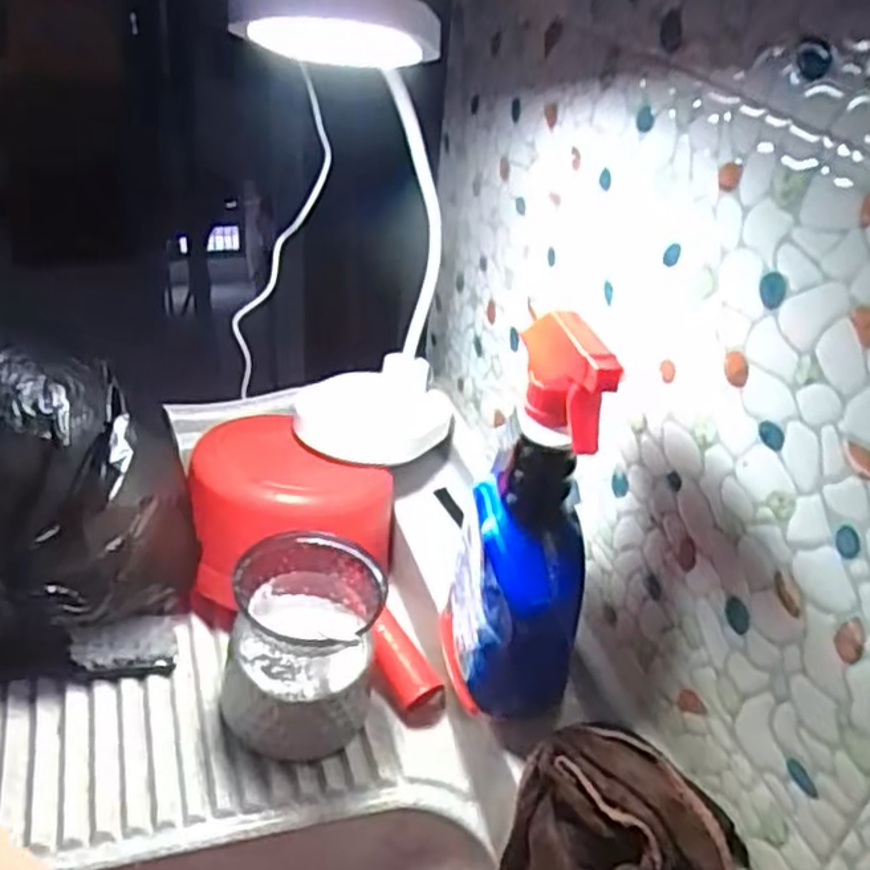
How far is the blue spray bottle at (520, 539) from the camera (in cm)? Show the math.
Endpoints: (570, 311), (489, 717)
Physical size: about 24.9 cm
Apparent size = sqrt((570 - 489)^2 + (717 - 311)^2) = 414 px
Focal length: about 850 px
Depth = focal length * physical size / apparent size = 850 * 24.9 / 414 = 51.1 cm
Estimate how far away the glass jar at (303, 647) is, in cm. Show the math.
Endpoints: (303, 532), (303, 762)
Physical size: about 16.1 cm
Apparent size = 762 - 532 = 230 px
Depth = focal length * physical size / apparent size = 850 * 16.1 / 230 = 59.5 cm
